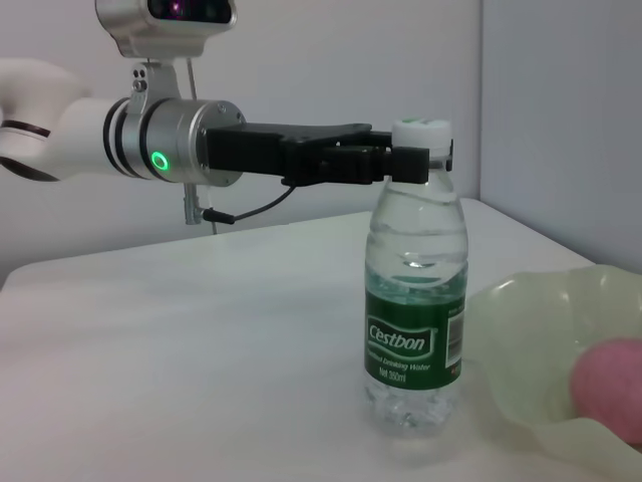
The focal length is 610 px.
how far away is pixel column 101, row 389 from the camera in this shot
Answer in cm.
around 46.7 cm
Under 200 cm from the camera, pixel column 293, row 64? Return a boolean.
true
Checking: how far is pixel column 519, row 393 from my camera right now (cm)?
around 42.0 cm
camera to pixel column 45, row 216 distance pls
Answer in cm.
around 72.8 cm
